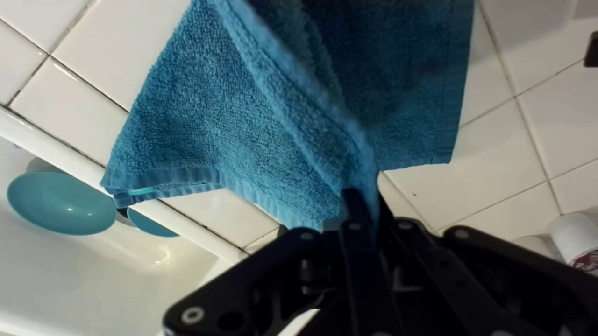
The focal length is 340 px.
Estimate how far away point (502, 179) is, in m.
0.312
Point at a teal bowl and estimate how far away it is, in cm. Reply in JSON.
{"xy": [53, 199], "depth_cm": 52.8}
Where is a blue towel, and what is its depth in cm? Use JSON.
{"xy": [300, 98], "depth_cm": 15.7}
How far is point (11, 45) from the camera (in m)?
0.205
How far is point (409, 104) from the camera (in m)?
0.244
